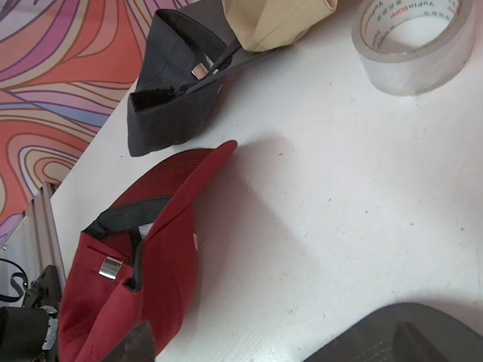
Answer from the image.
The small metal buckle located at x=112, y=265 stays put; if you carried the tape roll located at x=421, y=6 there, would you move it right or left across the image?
left
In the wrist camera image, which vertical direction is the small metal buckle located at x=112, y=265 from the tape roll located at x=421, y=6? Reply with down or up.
down
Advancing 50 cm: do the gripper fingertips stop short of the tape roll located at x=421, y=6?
no
